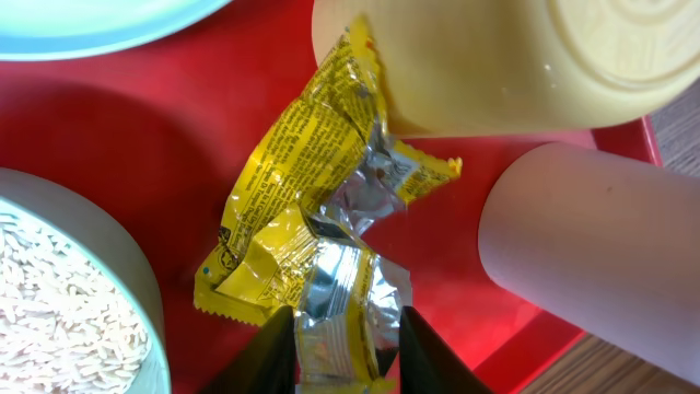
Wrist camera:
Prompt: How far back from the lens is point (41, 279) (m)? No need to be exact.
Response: 0.11 meters.

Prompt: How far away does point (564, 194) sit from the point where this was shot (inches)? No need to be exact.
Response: 5 inches.

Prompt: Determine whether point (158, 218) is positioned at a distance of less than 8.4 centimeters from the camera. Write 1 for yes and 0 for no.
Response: 0

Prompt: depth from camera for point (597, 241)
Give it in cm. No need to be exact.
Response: 11 centimeters.

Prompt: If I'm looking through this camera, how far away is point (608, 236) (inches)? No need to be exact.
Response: 4 inches.

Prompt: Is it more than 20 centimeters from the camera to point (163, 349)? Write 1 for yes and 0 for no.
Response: 0

